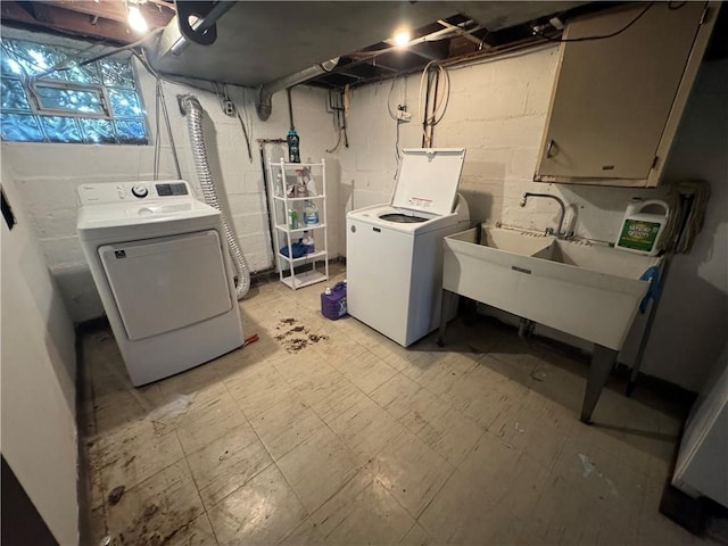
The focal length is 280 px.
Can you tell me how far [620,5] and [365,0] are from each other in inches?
42.4

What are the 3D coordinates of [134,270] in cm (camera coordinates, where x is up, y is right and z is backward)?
(2, -123, -153)

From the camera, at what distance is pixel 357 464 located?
1325 millimetres

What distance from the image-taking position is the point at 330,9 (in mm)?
1243

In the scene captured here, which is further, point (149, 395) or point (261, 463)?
point (149, 395)

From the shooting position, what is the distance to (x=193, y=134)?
2311 millimetres

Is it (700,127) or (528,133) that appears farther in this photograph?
(528,133)

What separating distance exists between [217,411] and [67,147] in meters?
2.05

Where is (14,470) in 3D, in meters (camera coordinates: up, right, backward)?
(-0.49, -0.87, -0.71)

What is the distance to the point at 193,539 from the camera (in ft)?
3.50

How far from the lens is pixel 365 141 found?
300 centimetres

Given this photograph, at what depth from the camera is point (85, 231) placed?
4.57 feet

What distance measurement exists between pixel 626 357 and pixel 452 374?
1118 mm

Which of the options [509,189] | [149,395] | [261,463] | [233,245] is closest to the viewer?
[261,463]

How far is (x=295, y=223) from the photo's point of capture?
2.97 meters

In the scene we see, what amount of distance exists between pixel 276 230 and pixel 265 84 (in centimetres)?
134

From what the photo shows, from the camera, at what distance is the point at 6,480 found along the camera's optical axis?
679mm

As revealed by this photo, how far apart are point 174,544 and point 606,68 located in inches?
104

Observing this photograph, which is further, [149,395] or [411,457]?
[149,395]

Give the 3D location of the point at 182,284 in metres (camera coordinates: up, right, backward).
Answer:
(-0.07, -1.08, -1.69)

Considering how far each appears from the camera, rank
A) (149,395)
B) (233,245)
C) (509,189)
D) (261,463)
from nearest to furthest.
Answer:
(261,463) < (149,395) < (509,189) < (233,245)

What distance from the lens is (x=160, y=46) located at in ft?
5.71

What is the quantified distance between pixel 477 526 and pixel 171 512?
1217mm
